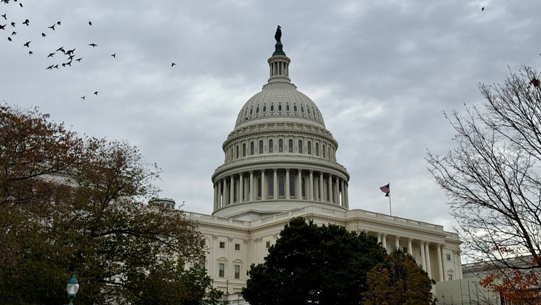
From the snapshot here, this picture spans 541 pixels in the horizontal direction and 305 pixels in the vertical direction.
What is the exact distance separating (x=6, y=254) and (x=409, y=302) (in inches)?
1095

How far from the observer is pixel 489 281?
69.9 ft

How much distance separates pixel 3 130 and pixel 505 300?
86.7ft

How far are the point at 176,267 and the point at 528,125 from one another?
26.8 meters

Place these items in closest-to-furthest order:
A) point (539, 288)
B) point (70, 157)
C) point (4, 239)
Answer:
1. point (539, 288)
2. point (4, 239)
3. point (70, 157)

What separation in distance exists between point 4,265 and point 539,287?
23.5 metres

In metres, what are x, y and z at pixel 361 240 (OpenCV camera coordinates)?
(8.61, 8.33, 61.41)

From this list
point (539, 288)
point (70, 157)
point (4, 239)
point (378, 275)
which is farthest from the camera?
point (378, 275)

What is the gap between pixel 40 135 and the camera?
118ft

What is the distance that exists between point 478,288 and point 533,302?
2161 inches

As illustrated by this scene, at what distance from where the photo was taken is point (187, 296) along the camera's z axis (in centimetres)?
3909

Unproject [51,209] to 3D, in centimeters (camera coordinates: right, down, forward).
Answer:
(-1213, 313, 3603)

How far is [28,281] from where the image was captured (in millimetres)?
35000

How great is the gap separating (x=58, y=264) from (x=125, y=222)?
15.6ft

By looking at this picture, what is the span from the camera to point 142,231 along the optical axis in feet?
126

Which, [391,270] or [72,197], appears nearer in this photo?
[72,197]

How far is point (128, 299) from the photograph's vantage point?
122 ft

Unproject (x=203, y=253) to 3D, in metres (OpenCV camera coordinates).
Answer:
(-4.19, 6.31, 40.88)

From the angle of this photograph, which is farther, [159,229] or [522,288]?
[159,229]

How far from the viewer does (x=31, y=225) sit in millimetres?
35188

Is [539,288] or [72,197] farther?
[72,197]

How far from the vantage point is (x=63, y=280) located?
110 feet

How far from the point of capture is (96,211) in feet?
124
